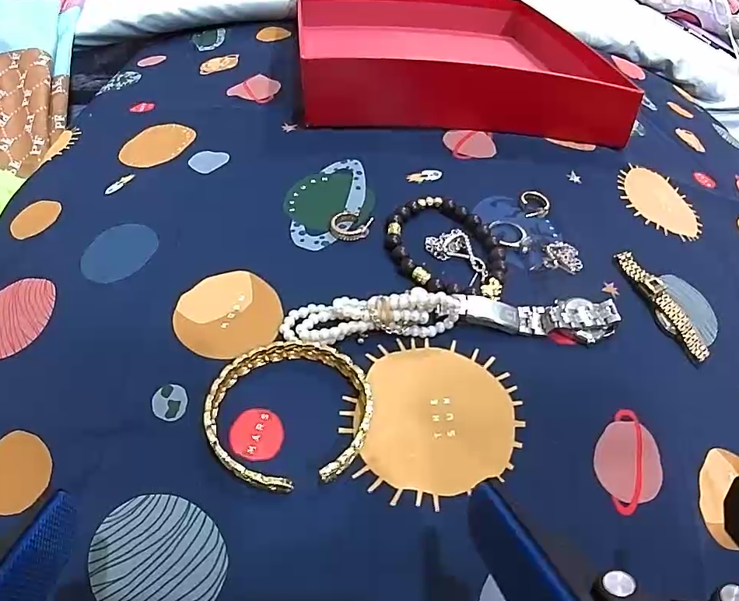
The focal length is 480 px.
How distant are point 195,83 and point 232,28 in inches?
5.75

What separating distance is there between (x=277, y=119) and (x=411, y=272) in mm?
162

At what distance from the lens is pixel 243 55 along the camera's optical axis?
0.390 m

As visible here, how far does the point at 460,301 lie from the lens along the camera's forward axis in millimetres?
198

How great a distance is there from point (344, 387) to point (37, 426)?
12.2 centimetres

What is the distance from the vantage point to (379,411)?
16.9 centimetres

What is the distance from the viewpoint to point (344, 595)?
0.125 metres

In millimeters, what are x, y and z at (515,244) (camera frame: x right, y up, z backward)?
(74, 29, -232)

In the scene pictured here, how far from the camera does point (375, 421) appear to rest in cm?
16.7

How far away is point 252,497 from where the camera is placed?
0.470ft

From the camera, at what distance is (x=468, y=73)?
27.0cm

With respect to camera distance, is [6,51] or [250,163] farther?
[6,51]

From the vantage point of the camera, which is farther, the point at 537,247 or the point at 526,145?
the point at 526,145

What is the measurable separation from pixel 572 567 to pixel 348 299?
0.137 m

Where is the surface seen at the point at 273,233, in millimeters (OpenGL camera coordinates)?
(-46, 32, -227)

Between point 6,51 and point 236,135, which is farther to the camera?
point 6,51

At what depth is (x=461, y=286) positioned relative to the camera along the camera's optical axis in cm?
20.8

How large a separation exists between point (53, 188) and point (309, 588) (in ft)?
0.898

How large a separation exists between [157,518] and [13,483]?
6.2 cm

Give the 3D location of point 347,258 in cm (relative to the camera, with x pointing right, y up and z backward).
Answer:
(-1.0, 1.9, -21.9)

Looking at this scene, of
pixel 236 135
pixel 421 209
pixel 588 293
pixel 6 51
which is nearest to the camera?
pixel 588 293

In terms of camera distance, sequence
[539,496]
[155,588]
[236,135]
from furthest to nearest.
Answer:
[236,135] > [539,496] > [155,588]

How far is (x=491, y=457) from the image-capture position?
161 mm
